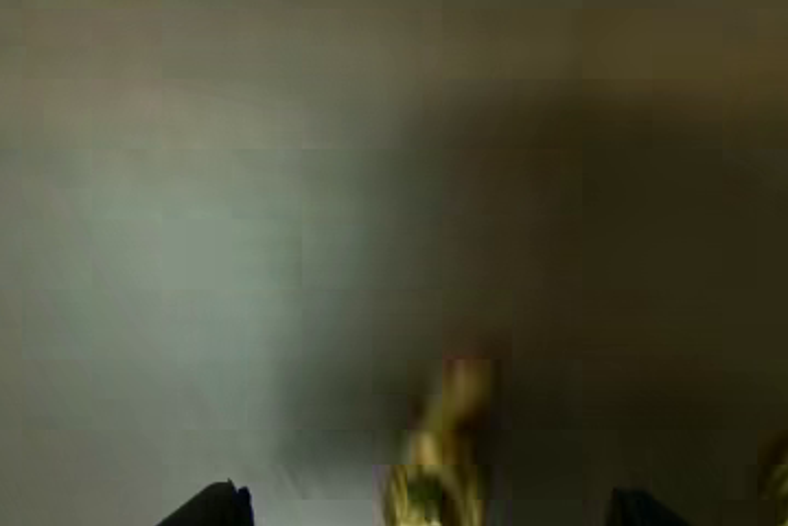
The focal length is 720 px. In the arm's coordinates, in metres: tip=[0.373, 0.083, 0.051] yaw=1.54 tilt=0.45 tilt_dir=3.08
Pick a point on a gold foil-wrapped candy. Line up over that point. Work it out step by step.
Gold foil-wrapped candy: pixel (434, 505)
Spot straight below the gripper: (438, 395)
Gap right in the picture ≈ 0.000 m
Gap up in the picture ≈ -0.021 m
Picture right, in the arm's axes = (cos(yaw), sin(yaw)) = (cos(1.54), sin(1.54)) = (0.031, 1.000)
Picture up, in the arm's axes = (-sin(yaw), cos(yaw)) = (-1.000, 0.031)
Move = gap right × picture right + gap up × picture up = 0.000 × (0.031, 1.000) + (-0.021) × (-1.000, 0.031) = (0.021, -0.001) m
New position = tip + move = (0.373, 0.083) + (0.021, -0.001) = (0.394, 0.082) m
Length of the move = √(0.021² + (-0.001)²) = 0.021 m
Lined up to begin with (within 0.02 m)? 0.021 ≥ 0.02, so no
